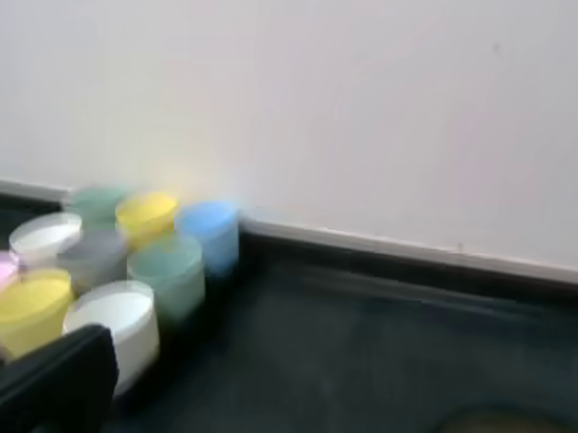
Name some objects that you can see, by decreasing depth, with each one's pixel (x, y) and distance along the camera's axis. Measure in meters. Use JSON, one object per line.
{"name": "green cup", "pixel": [96, 205], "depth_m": 0.657}
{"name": "yellow cup", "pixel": [146, 217], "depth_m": 0.612}
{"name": "blue cup", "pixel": [214, 224], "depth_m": 0.600}
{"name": "white cup", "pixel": [37, 242], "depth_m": 0.584}
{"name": "gray cup", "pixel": [99, 257], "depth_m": 0.549}
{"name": "green cup", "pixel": [171, 265], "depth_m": 0.531}
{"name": "white cup", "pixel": [126, 308], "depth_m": 0.457}

